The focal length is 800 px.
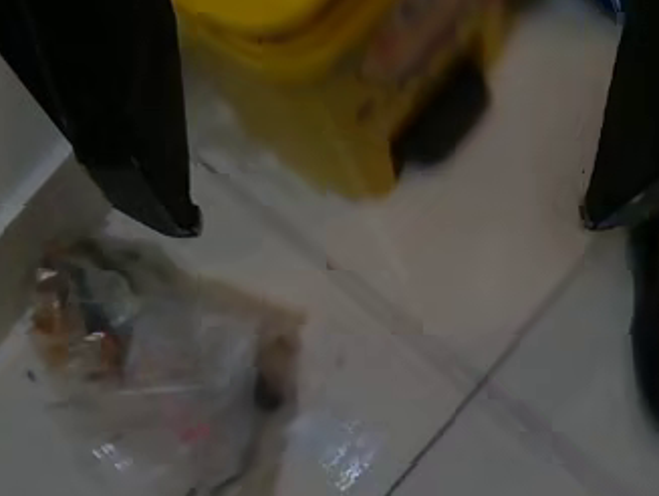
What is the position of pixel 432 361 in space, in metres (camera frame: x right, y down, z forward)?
(0.084, 0.093, 0.642)

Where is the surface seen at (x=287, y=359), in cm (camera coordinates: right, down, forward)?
(-3.5, 9.3, 65.6)

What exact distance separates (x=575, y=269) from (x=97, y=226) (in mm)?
414

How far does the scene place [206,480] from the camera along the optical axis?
578 millimetres

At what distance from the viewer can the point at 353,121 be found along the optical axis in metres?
0.53

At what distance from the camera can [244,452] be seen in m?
0.63

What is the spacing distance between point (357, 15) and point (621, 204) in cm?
34.1

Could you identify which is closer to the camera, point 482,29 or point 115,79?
point 115,79

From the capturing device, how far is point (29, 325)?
27.46 inches

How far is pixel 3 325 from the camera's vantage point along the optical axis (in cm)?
69.3

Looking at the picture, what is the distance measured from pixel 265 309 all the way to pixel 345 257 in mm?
82

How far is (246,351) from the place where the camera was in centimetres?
58.2

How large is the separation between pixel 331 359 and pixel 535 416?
0.17m

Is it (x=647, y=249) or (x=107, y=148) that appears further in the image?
(x=647, y=249)

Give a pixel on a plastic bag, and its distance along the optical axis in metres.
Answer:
(178, 392), 0.578 metres

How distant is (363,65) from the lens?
18.59 inches

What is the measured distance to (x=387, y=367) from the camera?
0.64m
